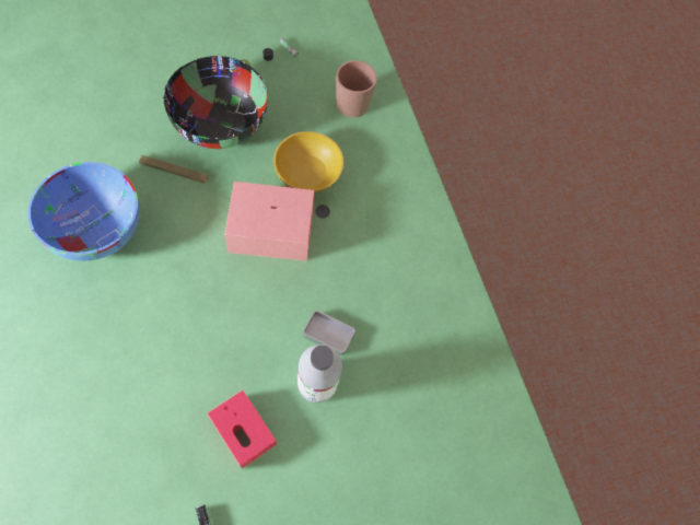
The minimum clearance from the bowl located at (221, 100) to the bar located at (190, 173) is 4.2cm.
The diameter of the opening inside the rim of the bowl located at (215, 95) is 16.7cm.
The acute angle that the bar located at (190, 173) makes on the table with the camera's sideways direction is 17°.
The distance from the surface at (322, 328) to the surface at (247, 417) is 18.0cm.
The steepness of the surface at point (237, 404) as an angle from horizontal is 0°.
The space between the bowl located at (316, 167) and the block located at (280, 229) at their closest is 1.3cm.
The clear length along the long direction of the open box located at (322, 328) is 6.7cm.
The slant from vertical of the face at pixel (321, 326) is 90°.
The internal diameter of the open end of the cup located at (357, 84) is 6.4cm.
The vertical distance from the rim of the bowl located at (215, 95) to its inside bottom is 7.4cm.
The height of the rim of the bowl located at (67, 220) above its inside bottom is 7.1cm.
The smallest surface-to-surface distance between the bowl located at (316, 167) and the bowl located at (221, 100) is 4.3cm.
